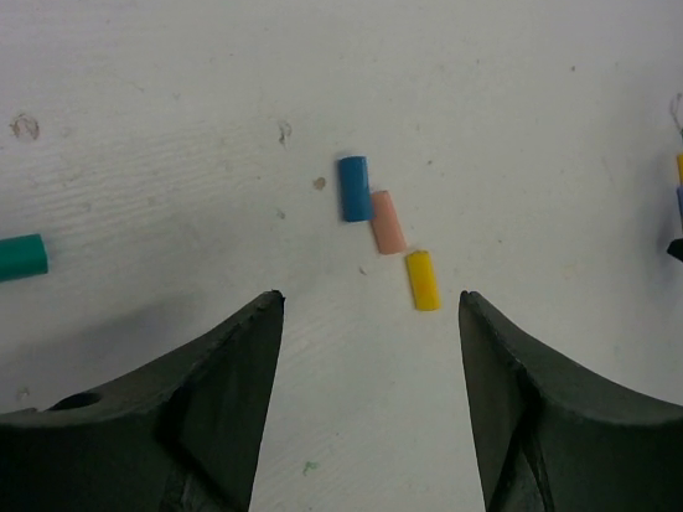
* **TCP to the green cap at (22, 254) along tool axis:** 0.7 cm
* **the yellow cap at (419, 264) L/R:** right
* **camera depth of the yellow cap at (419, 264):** 25.0 cm
